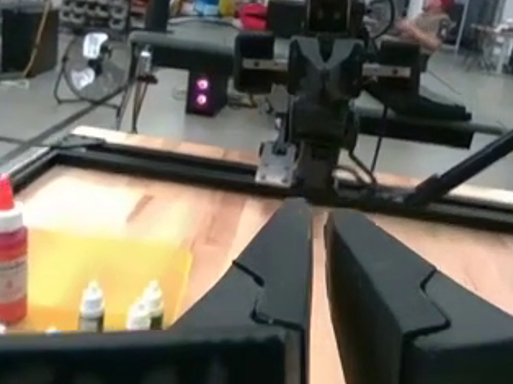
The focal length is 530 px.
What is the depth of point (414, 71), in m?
0.537
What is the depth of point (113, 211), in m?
0.633
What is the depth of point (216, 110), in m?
3.768
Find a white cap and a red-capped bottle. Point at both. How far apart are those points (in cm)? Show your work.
White cap: pixel (92, 308), depth ~ 40.7 cm
Red-capped bottle: pixel (4, 232), depth ~ 39.7 cm
Offset across the image ~ 8.7 cm
Depth offset = 40.7 - 39.7 = 1.0 cm
Total distance = sqrt(offset across the image**2 + depth offset**2) = sqrt(8.7**2 + 1.0**2) = 8.8 cm
